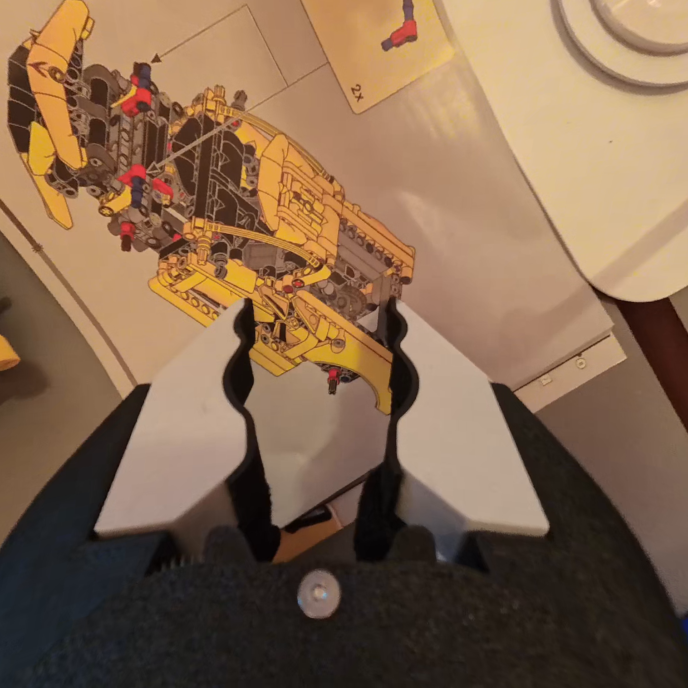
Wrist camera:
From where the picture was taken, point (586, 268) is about 15.8 centimeters away.
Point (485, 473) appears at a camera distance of 7.2 centimeters.
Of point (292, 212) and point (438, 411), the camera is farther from point (292, 212).
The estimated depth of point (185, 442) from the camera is 7.5 centimeters.
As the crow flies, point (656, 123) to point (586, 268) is 6.7 centimeters.
